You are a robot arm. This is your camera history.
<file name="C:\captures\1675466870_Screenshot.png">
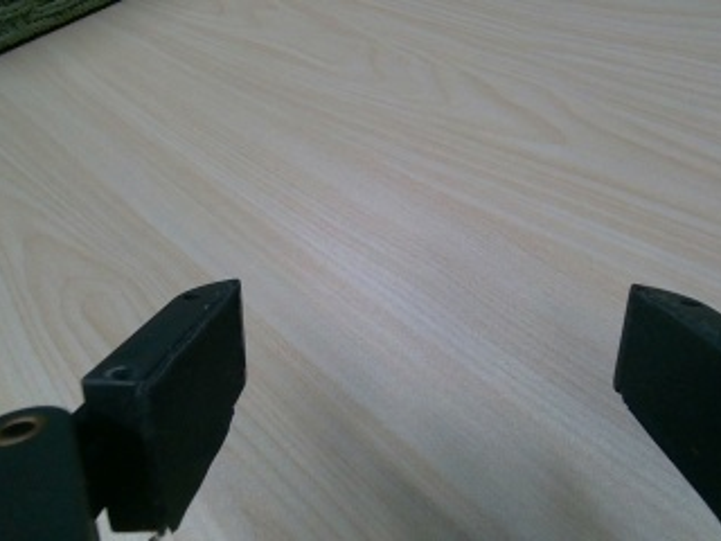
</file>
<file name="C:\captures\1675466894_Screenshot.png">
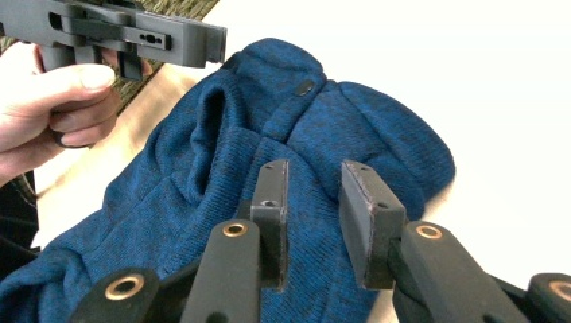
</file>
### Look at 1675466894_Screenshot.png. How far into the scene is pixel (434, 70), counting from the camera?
15.3 cm.

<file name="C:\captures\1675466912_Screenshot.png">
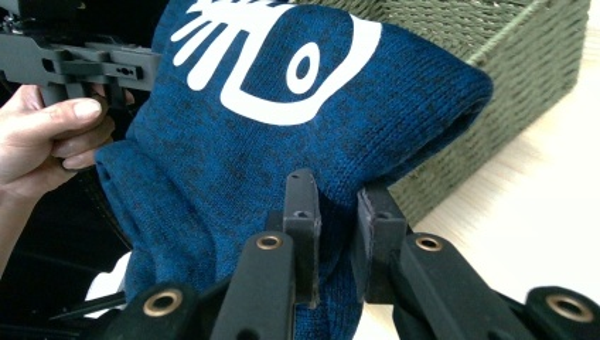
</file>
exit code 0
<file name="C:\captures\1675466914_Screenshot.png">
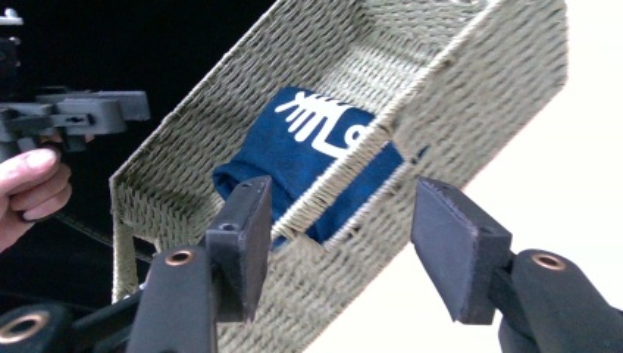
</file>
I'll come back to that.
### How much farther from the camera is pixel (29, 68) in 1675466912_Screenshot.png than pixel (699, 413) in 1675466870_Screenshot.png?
12.5 cm.

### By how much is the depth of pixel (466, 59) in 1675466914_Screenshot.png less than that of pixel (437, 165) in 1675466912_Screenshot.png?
4.8 cm.

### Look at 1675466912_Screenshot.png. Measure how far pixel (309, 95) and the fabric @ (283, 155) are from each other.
2.9 cm.

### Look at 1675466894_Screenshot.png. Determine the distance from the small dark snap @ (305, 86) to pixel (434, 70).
6.9 cm.

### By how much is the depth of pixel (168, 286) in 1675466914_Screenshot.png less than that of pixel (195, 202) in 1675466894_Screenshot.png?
11.0 cm.

